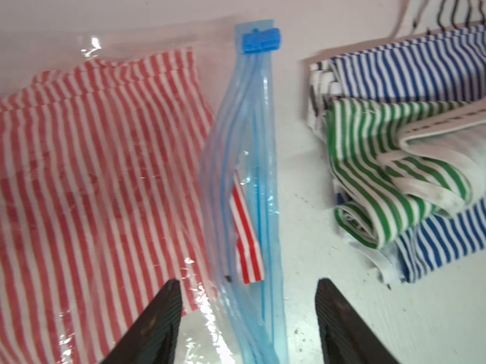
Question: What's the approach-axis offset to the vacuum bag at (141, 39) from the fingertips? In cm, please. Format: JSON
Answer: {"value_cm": 19.6}

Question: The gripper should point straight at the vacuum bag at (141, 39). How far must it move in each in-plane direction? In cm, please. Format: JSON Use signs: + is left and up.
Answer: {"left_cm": 10.0, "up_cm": 7.5}

